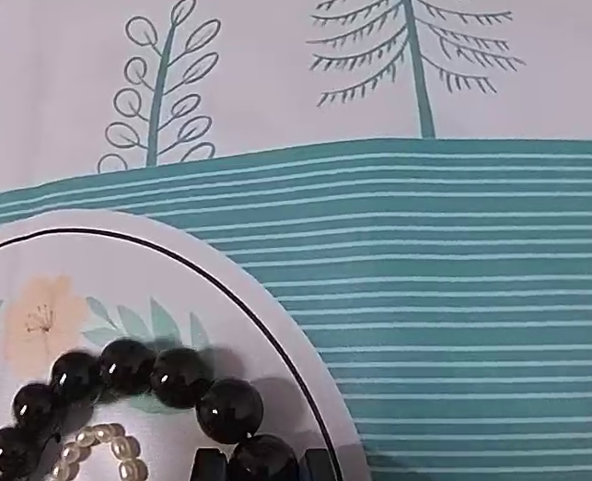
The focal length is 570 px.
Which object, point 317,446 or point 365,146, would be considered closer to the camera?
point 317,446

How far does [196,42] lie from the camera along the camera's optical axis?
0.179 meters

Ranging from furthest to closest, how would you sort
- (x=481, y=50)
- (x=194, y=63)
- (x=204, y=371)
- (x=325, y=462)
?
1. (x=194, y=63)
2. (x=481, y=50)
3. (x=204, y=371)
4. (x=325, y=462)

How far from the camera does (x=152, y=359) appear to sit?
13.7 cm

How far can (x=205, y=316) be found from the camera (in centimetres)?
14.3

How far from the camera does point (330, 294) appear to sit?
137 millimetres

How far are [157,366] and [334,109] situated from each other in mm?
84

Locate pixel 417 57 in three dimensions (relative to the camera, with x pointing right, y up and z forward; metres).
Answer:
(0.035, 0.054, 0.156)

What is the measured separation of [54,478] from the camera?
0.441ft

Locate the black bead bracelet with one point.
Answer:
[133, 369]

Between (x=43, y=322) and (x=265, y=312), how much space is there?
69mm

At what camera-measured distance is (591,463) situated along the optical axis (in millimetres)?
109

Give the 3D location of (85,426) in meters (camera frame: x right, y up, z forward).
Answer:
(-0.057, -0.049, 0.139)

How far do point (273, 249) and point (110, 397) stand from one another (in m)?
0.059

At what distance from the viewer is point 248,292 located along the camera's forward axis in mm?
142

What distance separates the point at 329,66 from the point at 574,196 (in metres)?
0.078

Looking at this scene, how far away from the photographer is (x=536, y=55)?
0.490 feet
